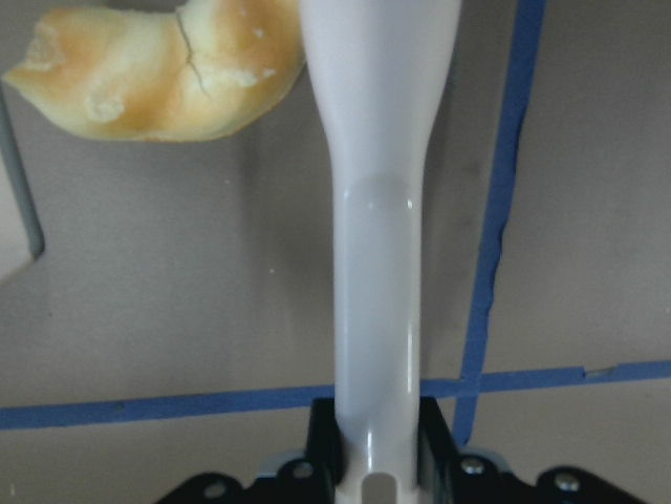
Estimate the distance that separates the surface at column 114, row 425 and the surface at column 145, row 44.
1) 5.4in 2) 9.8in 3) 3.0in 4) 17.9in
1)
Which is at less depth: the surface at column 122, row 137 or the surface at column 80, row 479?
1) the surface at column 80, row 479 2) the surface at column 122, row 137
2)
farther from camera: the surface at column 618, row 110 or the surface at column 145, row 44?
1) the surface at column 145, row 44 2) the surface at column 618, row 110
2)
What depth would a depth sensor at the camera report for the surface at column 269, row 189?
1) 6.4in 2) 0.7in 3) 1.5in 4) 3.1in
1)
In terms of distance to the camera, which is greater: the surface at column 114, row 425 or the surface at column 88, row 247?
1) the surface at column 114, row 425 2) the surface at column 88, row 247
1)
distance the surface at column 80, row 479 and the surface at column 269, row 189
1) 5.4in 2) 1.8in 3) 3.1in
1)
